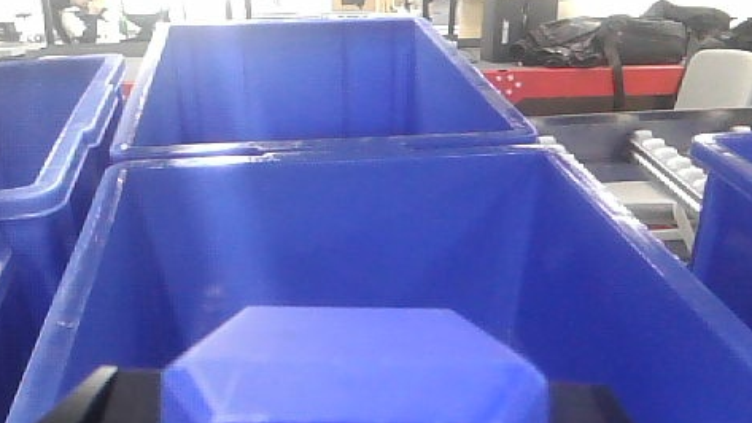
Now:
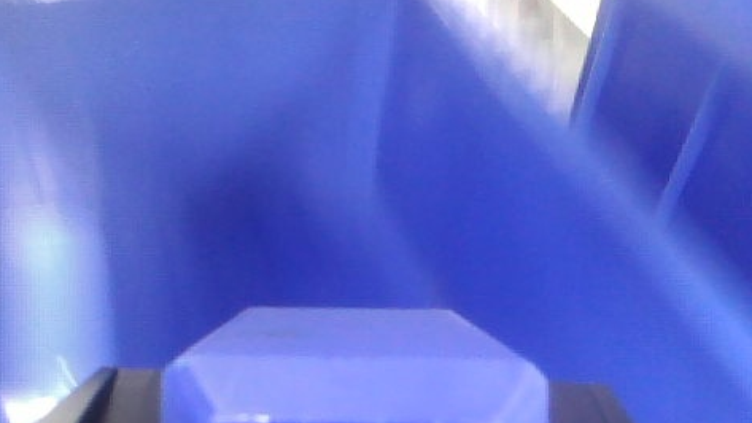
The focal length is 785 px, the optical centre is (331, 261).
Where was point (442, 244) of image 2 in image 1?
[572, 363]
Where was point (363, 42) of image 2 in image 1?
[511, 209]
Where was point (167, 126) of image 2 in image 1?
[357, 264]
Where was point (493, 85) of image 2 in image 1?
[610, 230]
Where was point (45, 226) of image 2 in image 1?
hidden
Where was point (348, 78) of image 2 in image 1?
[498, 237]
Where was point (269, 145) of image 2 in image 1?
[432, 286]
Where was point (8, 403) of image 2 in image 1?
out of view
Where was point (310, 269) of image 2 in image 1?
hidden
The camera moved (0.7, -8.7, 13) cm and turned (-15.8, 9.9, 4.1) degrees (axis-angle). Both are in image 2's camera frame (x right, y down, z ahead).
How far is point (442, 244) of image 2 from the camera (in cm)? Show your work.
Same point in image 1: (572, 363)
Lens distortion: small
Without the rotation = (572, 363) rotated by (15.8, -9.9, -4.1) degrees = (429, 133)
Disparity in y = 133 - 244 = -111 px
Pixels from centre = 133 - 261 = -128 px
Depth = (focal length * move down - pixels from centre * move ahead) / disparity = (785 * (-8.7) - (-128) * 13) / (-111) = (-6829.5 - (-1664)) / (-111) = -5165.5 / (-111) = 46.5 cm
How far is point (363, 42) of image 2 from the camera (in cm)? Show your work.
Same point in image 1: (511, 209)
Lens distortion: small
Without the rotation = (511, 209) rotated by (15.8, -9.9, -4.1) degrees = (366, -23)
Disparity in y = -23 - 42 = -65 px
Pixels from centre = -23 - 261 = -284 px
Depth = (focal length * move down - pixels from centre * move ahead) / disparity = (785 * (-8.7) - (-284) * 13) / (-65) = (-6829.5 - (-3692)) / (-65) = -3137.5 / (-65) = 48.3 cm
